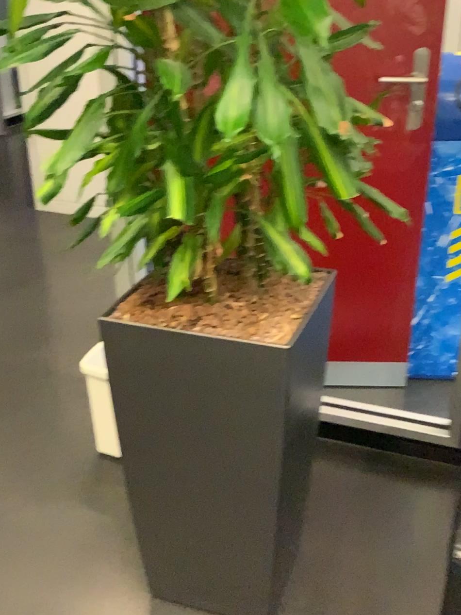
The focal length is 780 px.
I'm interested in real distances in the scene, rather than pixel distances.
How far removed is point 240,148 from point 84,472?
1.27 meters

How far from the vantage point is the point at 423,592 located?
1.83m

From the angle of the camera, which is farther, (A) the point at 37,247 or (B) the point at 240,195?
(A) the point at 37,247

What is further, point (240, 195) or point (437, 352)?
point (437, 352)

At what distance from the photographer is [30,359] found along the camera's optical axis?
2882 millimetres

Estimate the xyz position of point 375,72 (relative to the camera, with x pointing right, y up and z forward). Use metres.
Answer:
(0.42, 0.68, 2.24)

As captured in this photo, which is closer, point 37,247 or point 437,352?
point 437,352

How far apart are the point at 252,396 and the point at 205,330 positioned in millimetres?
153

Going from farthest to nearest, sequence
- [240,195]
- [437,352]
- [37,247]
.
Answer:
1. [37,247]
2. [437,352]
3. [240,195]

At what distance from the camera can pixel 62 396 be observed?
2.66 metres

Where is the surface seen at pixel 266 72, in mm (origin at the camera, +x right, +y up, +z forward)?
(54, 352, 1161)

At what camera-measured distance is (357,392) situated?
2.66 m

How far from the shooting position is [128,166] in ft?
4.61

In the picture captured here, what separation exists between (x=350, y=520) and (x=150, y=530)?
23.6 inches

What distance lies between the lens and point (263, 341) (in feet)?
4.64

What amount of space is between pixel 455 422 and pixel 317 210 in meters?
0.99

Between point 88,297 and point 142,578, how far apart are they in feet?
5.63

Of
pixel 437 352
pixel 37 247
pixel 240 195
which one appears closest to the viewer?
pixel 240 195

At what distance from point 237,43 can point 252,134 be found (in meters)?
0.14

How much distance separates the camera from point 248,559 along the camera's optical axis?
5.50 feet

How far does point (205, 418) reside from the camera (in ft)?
5.05

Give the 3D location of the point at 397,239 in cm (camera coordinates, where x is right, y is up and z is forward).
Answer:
(53, 22, 247)

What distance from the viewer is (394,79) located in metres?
1.72
